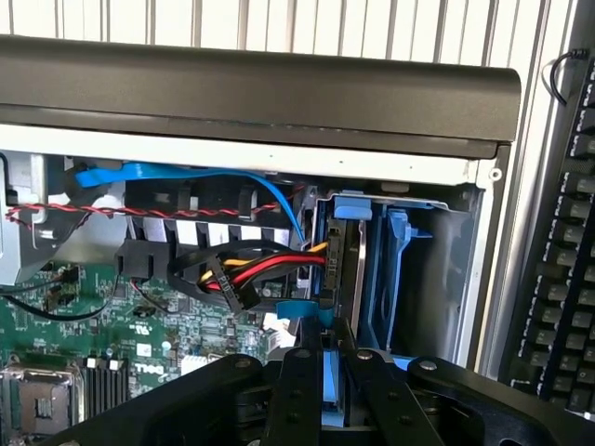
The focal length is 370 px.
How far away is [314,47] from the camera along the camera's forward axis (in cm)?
30.6

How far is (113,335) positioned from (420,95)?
1.073ft

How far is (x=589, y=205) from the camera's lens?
27.5 cm

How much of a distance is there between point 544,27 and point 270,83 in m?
0.279

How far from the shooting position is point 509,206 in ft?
1.044

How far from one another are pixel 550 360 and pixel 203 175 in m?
0.319

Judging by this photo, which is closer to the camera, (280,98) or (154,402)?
(154,402)

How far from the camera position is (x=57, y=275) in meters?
0.324

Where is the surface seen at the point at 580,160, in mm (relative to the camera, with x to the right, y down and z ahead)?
(220, -52, 281)

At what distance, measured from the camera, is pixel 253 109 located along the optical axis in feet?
0.480

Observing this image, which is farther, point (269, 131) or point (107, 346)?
point (107, 346)

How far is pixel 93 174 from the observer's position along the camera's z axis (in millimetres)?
171

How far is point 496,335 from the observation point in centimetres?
33.4

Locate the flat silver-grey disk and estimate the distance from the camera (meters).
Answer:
[346,269], 0.176 meters

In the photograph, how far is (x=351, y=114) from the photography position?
14.5 cm

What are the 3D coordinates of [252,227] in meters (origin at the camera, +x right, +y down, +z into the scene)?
(-0.028, 0.000, 0.225)

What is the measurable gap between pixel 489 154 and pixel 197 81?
121mm

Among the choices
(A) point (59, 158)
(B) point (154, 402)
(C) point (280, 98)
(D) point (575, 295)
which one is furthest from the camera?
(D) point (575, 295)
